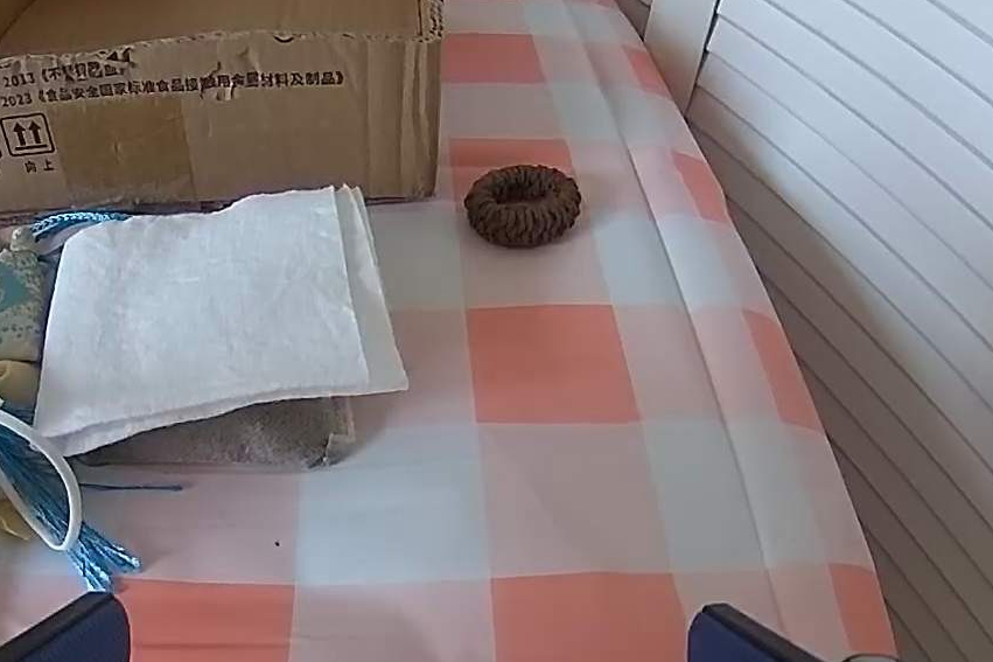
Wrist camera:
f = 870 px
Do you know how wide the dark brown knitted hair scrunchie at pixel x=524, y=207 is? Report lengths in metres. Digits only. 0.05
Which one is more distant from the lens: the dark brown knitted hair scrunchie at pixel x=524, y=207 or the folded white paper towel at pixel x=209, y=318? dark brown knitted hair scrunchie
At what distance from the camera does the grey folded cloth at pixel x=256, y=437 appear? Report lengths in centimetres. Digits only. 27
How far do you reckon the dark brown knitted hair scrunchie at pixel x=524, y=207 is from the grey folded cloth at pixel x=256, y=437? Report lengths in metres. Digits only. 0.15
